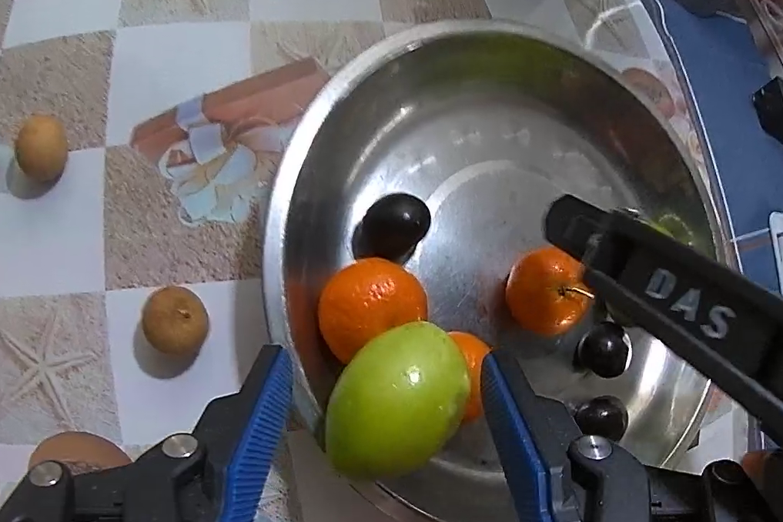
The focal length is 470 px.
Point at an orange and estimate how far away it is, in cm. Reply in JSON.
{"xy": [366, 299], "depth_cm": 15.8}
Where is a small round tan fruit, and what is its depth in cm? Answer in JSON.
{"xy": [174, 319], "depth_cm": 15.0}
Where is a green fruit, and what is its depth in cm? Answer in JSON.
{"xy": [401, 396], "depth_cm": 10.1}
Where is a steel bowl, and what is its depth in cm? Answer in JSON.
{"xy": [486, 121], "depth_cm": 22.6}
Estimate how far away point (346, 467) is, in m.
0.105
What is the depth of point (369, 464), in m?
0.103
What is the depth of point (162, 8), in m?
0.196
